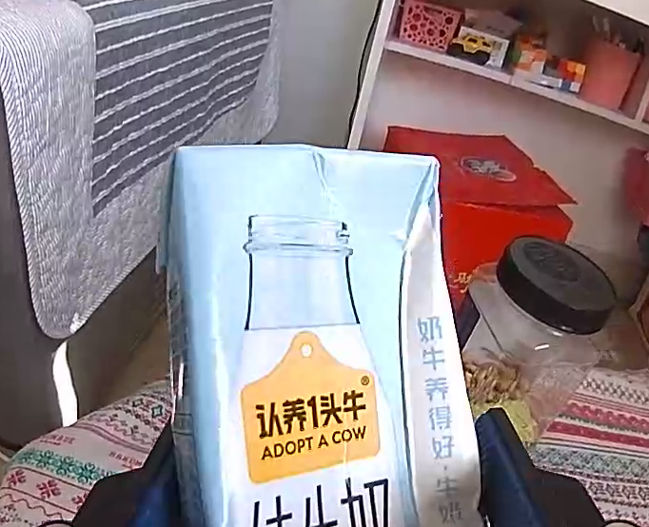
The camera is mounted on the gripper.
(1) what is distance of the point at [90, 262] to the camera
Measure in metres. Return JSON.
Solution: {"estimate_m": 0.560}
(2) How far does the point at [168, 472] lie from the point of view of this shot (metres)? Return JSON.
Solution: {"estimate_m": 0.097}
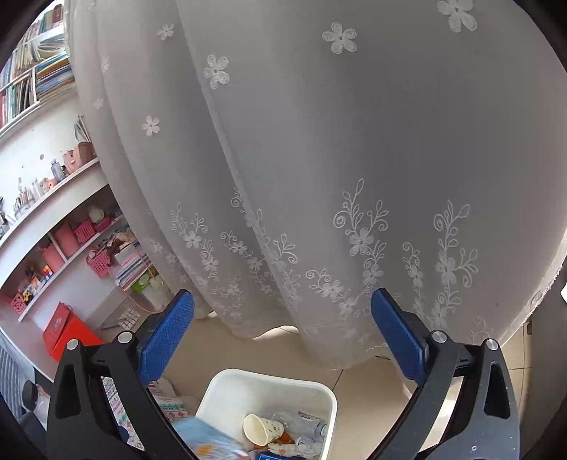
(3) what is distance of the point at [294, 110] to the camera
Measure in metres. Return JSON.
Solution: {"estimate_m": 0.187}
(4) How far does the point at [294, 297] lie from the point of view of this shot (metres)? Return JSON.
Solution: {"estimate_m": 0.331}
